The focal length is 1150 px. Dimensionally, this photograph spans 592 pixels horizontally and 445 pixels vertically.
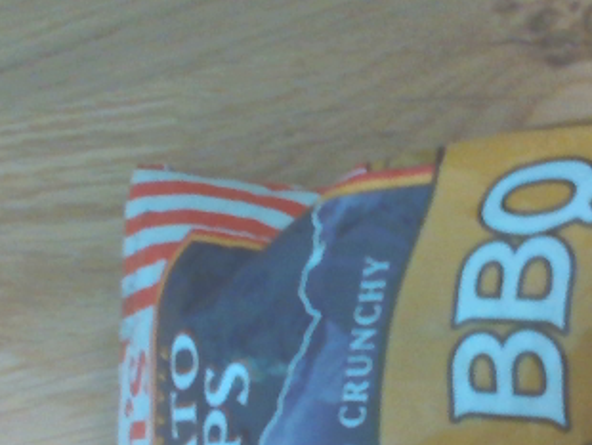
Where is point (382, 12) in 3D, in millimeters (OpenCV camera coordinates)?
(21, -50, 282)

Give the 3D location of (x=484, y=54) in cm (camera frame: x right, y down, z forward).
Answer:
(4.4, -3.9, 27.7)

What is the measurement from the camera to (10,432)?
0.949 ft

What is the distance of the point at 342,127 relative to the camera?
0.924ft

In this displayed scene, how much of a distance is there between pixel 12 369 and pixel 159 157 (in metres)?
0.065

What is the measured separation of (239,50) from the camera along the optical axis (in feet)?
0.938

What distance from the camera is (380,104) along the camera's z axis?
0.920 feet

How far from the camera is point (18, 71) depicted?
0.961 ft

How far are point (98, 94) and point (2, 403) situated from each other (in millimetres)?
82

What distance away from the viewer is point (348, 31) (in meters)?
0.283

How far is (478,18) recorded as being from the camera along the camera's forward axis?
0.278 meters

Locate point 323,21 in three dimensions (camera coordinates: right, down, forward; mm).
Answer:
(7, -48, 283)

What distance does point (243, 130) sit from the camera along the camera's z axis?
285 millimetres

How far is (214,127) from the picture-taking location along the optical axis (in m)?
0.286
